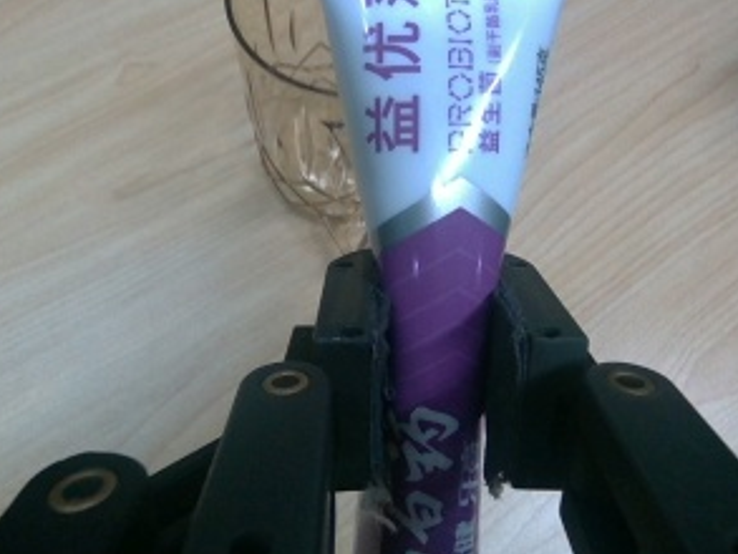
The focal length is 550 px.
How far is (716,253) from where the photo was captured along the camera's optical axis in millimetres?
271

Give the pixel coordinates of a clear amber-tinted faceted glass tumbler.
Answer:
(303, 117)

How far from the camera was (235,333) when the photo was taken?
236 mm

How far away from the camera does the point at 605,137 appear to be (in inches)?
11.22

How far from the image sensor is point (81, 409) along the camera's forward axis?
220 mm

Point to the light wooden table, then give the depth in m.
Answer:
[28,230], 0.242 m

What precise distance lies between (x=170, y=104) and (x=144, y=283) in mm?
93

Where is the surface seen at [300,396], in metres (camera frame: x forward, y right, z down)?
(0.070, -0.009, 0.015)

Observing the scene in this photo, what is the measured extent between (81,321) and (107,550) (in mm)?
205

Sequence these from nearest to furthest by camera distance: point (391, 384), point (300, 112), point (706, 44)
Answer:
point (391, 384) → point (300, 112) → point (706, 44)

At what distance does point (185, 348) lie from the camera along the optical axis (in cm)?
23.2

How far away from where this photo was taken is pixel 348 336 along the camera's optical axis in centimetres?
7.9

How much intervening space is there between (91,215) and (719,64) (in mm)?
346

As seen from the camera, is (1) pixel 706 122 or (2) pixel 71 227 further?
(1) pixel 706 122

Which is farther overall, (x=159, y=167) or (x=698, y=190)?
(x=698, y=190)

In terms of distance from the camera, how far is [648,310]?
25.8 centimetres

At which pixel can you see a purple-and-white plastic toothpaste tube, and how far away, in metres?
(442,167), 0.084 metres

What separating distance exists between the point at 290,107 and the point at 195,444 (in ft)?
0.451

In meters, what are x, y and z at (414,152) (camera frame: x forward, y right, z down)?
(0.083, 0.007, -0.019)

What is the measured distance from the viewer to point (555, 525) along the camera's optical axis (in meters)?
0.222
